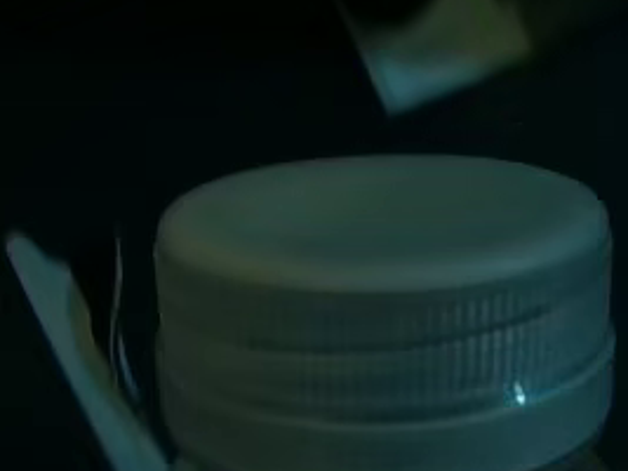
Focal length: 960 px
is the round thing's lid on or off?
on, it looks closed

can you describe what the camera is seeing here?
it's a dim, greenish close-up of a round, pale lid with fine ridges down its side. a pale, narrow piece sticks up at the lower left and another blurry one pokes in from the top. the background is almost completely black.

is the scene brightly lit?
no, it's very dark.

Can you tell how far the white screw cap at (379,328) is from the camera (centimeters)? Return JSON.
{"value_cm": 6.2}

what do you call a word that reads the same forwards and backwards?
it's called a palindrome.

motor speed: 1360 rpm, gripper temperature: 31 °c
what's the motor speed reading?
the motor speed is 1360 rpm.

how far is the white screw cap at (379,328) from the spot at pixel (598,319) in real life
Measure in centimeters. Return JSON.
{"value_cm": 2.2}

